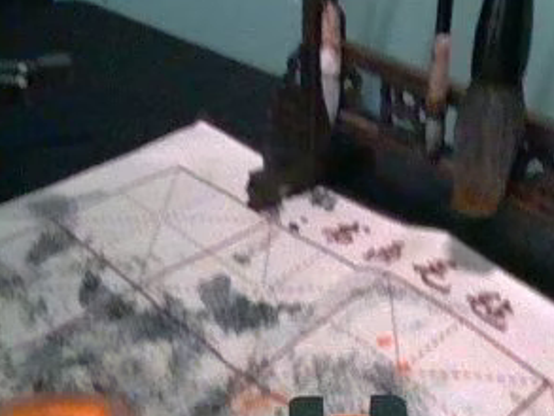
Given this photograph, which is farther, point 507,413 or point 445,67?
point 445,67

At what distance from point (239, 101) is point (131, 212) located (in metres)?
0.18

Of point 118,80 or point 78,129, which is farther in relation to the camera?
point 118,80

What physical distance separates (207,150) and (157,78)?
0.15m

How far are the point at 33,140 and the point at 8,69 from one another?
181 mm

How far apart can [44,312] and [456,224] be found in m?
0.24

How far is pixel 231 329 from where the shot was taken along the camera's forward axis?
0.39m

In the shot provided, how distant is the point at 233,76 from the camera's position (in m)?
0.67

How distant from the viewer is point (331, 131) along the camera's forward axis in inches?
18.33

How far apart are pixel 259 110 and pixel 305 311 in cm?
25.4

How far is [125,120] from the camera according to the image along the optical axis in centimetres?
60.5

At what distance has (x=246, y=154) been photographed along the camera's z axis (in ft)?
1.78

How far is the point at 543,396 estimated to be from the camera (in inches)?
13.12

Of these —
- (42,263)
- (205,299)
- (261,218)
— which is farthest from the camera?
(261,218)

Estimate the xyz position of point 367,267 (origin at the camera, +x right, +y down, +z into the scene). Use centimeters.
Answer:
(5.1, 3.3, 41.9)

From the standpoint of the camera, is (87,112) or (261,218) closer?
(261,218)

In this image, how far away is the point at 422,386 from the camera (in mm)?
339

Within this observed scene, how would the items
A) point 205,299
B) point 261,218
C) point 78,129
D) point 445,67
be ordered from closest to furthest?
1. point 445,67
2. point 205,299
3. point 261,218
4. point 78,129

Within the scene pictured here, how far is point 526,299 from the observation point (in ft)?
1.27

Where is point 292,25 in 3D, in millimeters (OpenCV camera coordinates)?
(13, -157, 635)

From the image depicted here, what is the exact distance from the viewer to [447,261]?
40.9cm

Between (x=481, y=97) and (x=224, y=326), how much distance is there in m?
0.17

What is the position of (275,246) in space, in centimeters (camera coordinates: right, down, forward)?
(-0.1, 2.3, 44.7)
